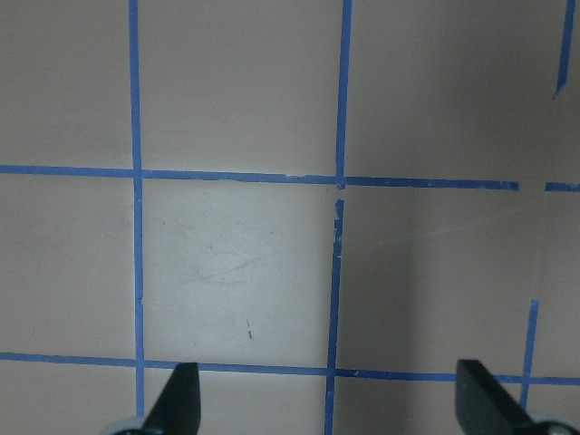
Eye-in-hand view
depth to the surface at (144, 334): 20.6 in
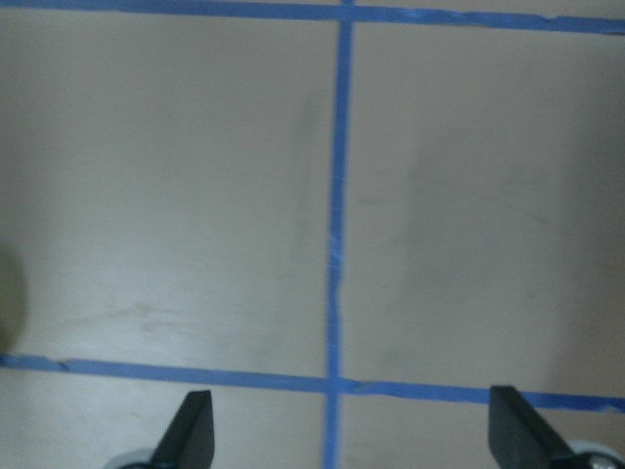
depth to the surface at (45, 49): 11.7 in
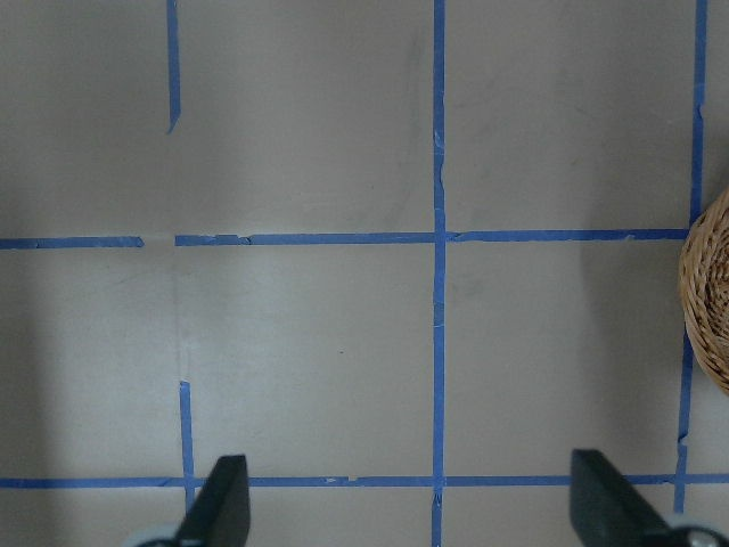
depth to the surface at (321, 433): 20.3 in
